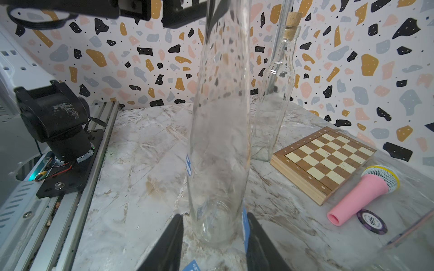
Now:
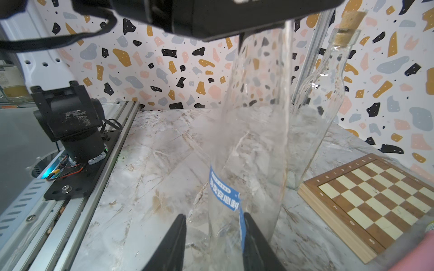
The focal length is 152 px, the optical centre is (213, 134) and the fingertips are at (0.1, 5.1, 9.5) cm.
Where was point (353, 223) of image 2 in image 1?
[310, 177]
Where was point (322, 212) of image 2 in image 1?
[288, 174]
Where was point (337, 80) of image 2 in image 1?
[290, 67]
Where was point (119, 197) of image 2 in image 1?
[113, 187]
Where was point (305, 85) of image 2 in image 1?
[268, 73]
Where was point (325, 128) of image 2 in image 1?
[285, 108]
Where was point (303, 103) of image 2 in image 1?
[271, 91]
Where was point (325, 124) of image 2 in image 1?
[285, 104]
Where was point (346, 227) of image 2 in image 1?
[305, 181]
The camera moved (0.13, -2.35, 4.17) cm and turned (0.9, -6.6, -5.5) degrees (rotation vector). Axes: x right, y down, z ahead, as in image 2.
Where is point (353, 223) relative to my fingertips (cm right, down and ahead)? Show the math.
Same point in image 1: (310, 177)
Lens distortion: small, but non-square pixels can throw off triangulation
Depth ≈ 23.0 cm
Right of the camera ≈ 21.2 cm
Down from the camera ≈ 12.6 cm
From the fingertips = (right, down, depth) − fingertips = (21.2, 12.6, 23.0) − (0.1, 5.1, 9.5) = (21.1, 7.5, 13.5) cm
If I closed now, would that point be between the fingertips? no
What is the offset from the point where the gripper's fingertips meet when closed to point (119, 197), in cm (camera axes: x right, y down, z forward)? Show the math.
Same point in image 1: (113, 187)
Lens distortion: small
Without the rotation = (113, 187) rotated by (-0.9, 6.6, 5.5) degrees = (132, 178)
Shift in y = 178 − 197 = -19 px
Pixels from centre = 178 − 134 = 44 px
Depth = (focal length × move down − pixels from centre × move ahead) ÷ shift = (152 × (-2.35) − 44 × 4.17) ÷ (-19) = (-357.2 − 183.48) ÷ (-19) = -540.68 ÷ (-19) = 28.5 cm
Right of the camera ≈ -17.8 cm
Down from the camera ≈ 11.0 cm
From the fingertips = (right, down, depth) − fingertips = (-17.8, 11.0, 28.5) − (0.1, 5.1, 9.5) = (-17.9, 5.9, 19.0) cm
If I closed now, would that point be between the fingertips? no
